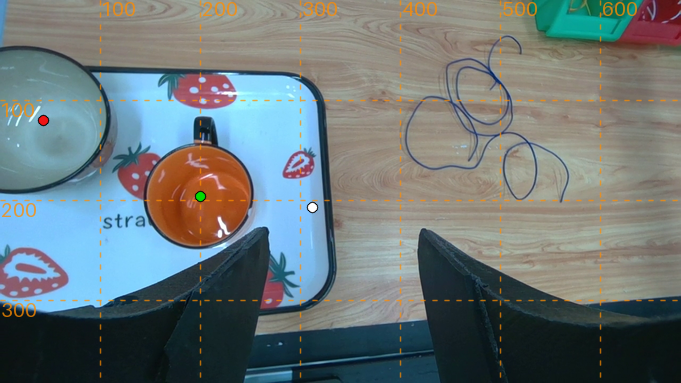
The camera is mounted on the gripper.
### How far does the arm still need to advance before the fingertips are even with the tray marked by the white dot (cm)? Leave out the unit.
15.7

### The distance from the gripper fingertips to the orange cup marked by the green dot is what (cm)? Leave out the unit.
26.2

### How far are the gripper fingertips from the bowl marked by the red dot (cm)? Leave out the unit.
35.8

